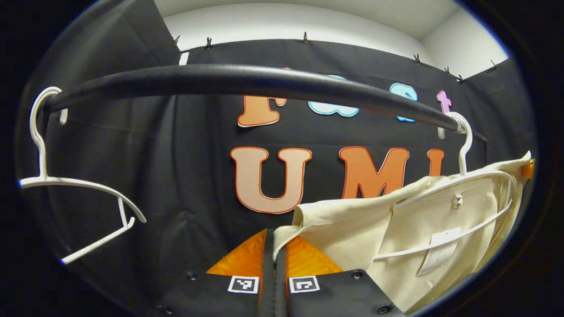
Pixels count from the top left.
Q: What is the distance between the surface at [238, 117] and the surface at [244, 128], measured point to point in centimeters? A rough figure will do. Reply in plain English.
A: Looks like 7 cm.
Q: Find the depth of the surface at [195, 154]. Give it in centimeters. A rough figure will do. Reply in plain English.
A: It's 68 cm away.
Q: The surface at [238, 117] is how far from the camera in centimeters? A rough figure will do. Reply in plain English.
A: Somewhere near 71 cm.
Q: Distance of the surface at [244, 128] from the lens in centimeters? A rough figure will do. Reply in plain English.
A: Roughly 71 cm.
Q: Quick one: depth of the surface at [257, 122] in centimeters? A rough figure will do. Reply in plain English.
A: Maybe 70 cm.
